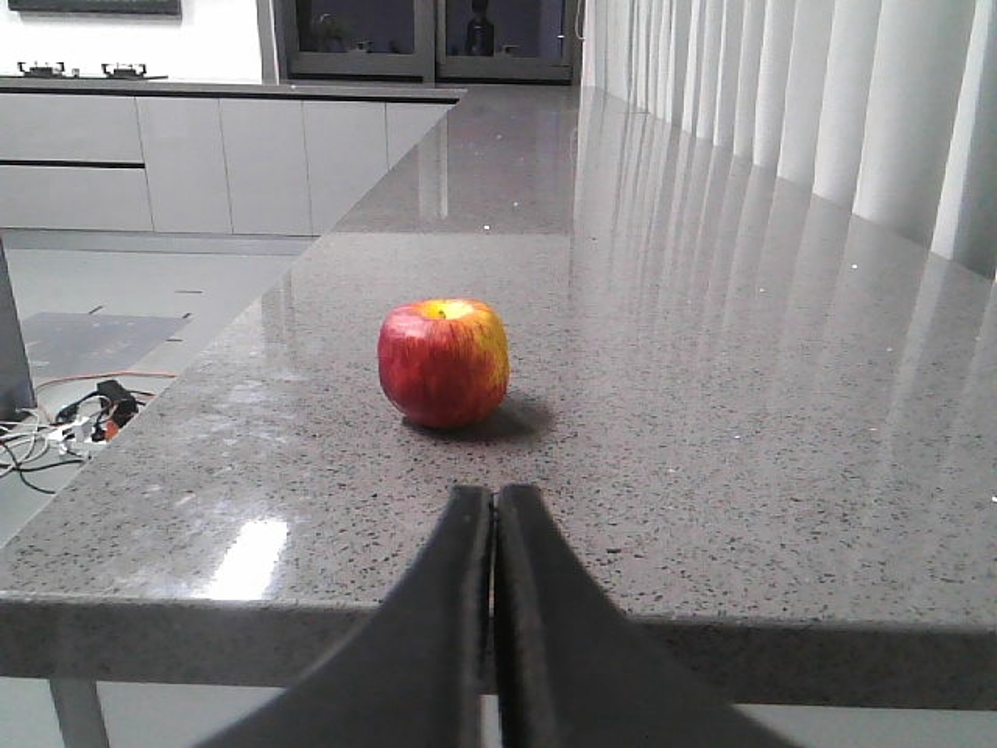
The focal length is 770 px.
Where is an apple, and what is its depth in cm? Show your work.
Pixel: (444, 363)
Opposite edges: (379, 363), (508, 363)
Span in pixels = 508 - 379 = 129 px
Physical span ≈ 6.9 cm
Depth = focal length × physical span / span in pixels = 770 × 6.9 / 129 = 41.2 cm
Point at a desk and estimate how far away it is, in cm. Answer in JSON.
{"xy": [748, 390], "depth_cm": 48.0}
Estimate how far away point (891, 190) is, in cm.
93.0
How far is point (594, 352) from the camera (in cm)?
53.5
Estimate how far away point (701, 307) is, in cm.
63.0
